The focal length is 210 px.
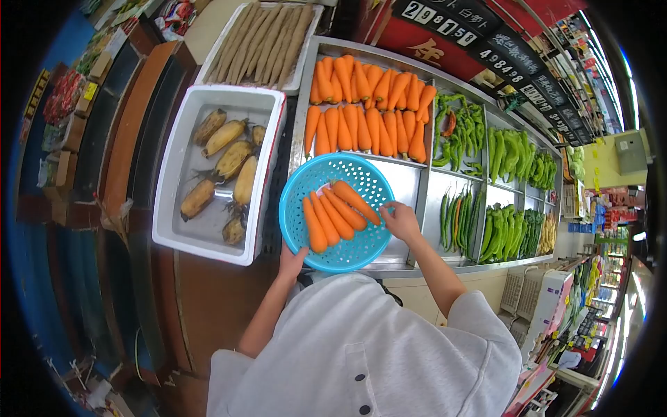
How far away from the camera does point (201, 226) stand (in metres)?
0.591

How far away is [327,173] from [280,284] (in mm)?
341

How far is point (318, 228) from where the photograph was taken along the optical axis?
1.966ft

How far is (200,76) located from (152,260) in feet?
4.303

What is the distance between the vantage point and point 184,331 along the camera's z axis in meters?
1.224

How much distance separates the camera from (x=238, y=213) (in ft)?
1.961

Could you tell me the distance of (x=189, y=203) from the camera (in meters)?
0.550

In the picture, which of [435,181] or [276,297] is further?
[435,181]

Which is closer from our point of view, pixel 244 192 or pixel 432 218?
pixel 244 192

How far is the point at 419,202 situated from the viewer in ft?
2.554

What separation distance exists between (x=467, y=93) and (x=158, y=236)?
1.330m

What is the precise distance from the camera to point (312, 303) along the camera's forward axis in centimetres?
40.6

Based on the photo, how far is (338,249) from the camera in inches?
25.78

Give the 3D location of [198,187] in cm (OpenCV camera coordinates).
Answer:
(-42.3, -7.3, 56.2)

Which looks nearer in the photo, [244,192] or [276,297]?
[276,297]

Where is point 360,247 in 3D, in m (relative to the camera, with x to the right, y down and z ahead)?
(0.079, 0.109, 0.640)

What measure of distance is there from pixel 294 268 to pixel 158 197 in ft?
1.495

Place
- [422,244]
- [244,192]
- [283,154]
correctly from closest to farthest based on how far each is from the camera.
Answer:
[422,244]
[244,192]
[283,154]

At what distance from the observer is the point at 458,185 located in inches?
33.00

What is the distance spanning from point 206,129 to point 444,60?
0.955m

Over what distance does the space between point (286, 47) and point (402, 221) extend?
2.515 ft

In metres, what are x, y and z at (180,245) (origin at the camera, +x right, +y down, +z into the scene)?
(-0.427, 0.095, 0.472)

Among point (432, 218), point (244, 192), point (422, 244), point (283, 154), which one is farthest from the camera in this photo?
point (432, 218)
